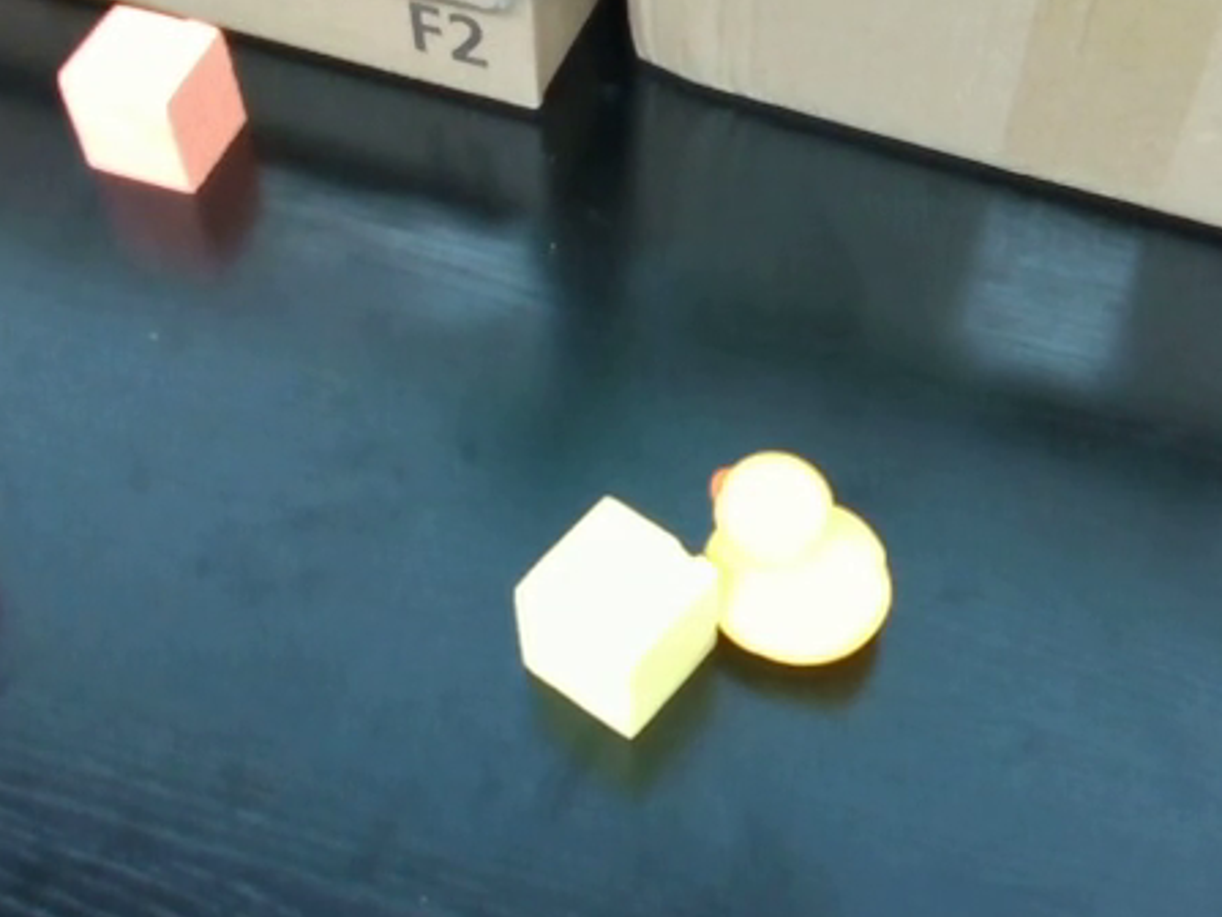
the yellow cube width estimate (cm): 4.8
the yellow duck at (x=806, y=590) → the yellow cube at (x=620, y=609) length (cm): 4.7
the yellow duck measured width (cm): 4.3
